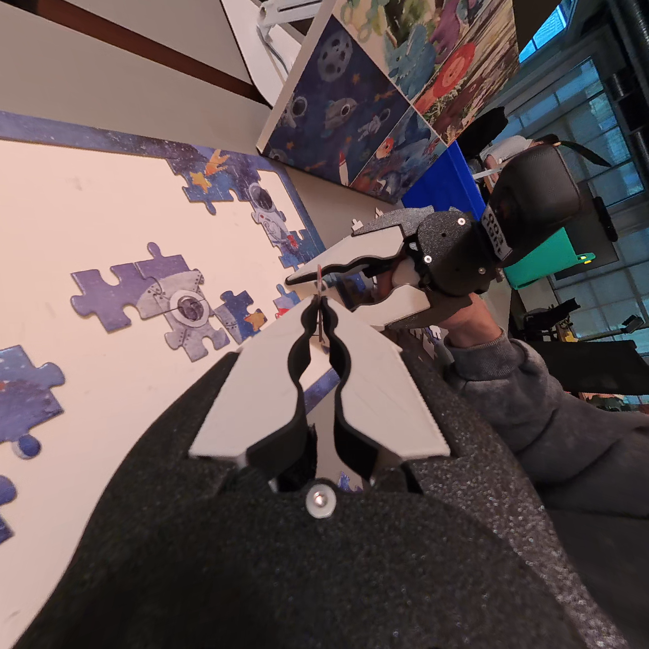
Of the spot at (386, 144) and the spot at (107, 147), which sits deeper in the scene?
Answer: The spot at (386, 144)
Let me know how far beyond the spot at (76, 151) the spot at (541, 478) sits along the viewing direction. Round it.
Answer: Approximately 22 cm
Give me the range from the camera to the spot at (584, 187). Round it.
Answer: Approximately 487 cm
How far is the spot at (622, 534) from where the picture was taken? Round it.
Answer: Approximately 30 cm
